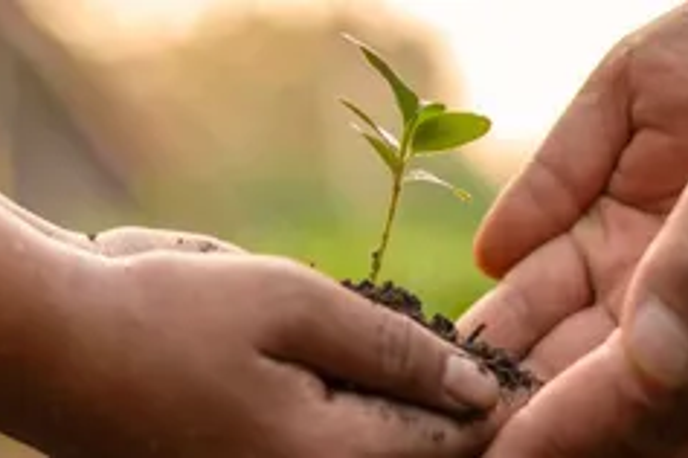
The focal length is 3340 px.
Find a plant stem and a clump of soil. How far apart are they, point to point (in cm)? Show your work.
Plant stem: pixel (390, 224), depth ≈ 81.4 cm
Clump of soil: pixel (451, 334), depth ≈ 78.2 cm
Gap in the image plane ≈ 3.0 cm
Depth gap = 81.4 − 78.2 = 3.2 cm
Straight-line distance = √(gap in the image plane² + depth gap²) = √(3.0² + 3.2²) = 4.4 cm
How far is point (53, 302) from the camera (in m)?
0.686
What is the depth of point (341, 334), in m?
0.708
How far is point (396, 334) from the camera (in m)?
0.718
